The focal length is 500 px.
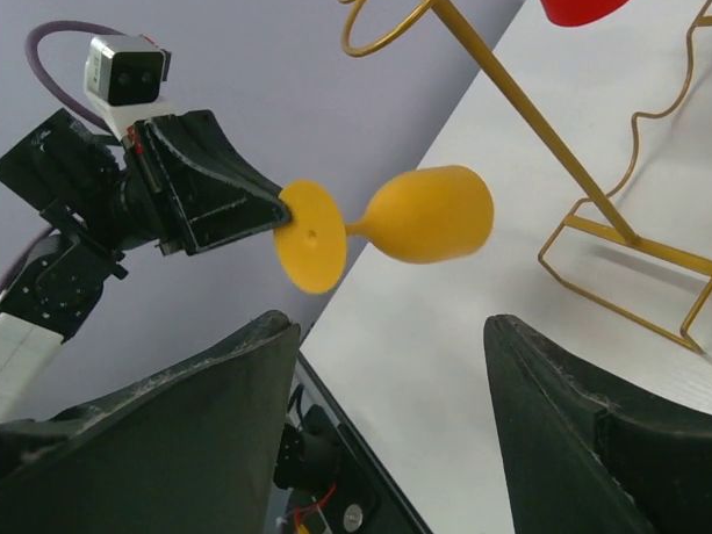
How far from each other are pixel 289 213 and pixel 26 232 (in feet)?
1.615

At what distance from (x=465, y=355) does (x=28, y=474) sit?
526mm

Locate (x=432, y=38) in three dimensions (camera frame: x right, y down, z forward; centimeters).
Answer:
(12.8, -37.7, 81.3)

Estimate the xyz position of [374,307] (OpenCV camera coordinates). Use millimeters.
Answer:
(28, 58, 723)

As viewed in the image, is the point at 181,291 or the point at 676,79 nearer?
the point at 676,79

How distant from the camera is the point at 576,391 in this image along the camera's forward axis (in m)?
0.083

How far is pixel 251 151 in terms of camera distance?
75.1 centimetres

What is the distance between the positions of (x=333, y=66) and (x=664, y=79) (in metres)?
0.456

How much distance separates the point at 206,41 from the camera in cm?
68.1

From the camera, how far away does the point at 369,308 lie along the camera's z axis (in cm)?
73.1

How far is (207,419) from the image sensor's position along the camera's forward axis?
8.6cm

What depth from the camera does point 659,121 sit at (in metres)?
0.489

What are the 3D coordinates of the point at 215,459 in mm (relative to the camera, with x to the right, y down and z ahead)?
(-24, 34, 90)

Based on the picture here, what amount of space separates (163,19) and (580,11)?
0.524 metres

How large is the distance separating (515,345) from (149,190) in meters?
0.318

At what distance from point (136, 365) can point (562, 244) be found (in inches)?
24.89

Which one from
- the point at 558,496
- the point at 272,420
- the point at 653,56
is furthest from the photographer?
the point at 653,56

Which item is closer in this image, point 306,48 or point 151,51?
point 151,51

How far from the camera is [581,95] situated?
1.952 ft

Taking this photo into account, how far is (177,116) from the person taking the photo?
0.372 meters

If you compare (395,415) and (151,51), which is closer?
(151,51)

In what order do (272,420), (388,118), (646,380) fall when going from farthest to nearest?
(388,118), (646,380), (272,420)

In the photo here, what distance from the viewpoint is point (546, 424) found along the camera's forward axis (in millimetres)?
90
